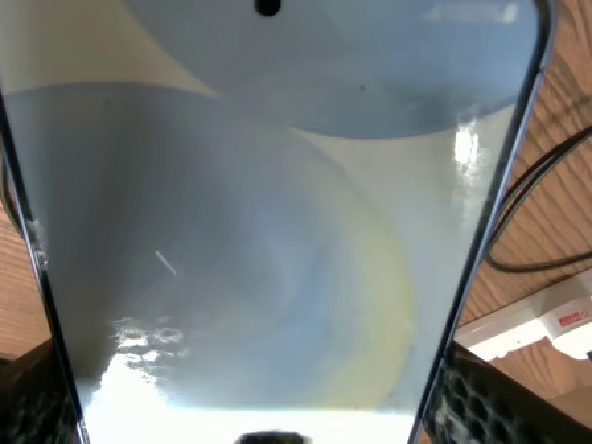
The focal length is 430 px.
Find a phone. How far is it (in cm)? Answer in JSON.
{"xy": [262, 119], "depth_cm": 6.0}
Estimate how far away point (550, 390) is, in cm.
67.8
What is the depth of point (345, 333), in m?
0.080
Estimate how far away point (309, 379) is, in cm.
8.5
